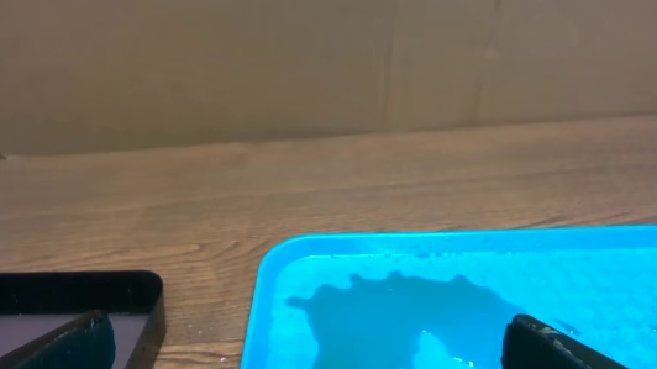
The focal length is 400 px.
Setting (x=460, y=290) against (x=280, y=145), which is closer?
(x=460, y=290)

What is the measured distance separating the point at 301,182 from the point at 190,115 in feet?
0.718

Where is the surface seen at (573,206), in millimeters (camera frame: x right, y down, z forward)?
(260, 24, 436)

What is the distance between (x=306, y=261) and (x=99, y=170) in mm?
356

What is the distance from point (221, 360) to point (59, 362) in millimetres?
224

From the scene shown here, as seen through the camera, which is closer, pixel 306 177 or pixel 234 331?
pixel 234 331

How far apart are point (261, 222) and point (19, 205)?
0.305 meters

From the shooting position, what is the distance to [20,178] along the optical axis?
0.526 metres

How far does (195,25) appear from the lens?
20.47 inches

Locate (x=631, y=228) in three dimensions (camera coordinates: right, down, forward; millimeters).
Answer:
(275, 41, 373)

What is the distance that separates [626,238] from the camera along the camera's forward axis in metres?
0.371

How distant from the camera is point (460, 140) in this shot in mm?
589

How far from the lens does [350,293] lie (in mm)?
328

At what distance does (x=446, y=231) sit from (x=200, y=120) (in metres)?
0.397

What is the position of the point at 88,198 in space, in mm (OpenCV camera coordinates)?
(-295, 17, 475)

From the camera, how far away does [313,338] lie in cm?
28.9

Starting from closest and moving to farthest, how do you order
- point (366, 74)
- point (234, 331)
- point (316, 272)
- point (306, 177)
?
1. point (234, 331)
2. point (316, 272)
3. point (306, 177)
4. point (366, 74)

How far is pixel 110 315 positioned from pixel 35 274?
0.066m

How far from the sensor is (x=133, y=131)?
0.596 meters

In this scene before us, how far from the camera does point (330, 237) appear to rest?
370 millimetres

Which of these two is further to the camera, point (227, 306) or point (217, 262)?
point (217, 262)

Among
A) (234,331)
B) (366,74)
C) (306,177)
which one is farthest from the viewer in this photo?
(366,74)

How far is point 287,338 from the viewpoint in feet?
0.947
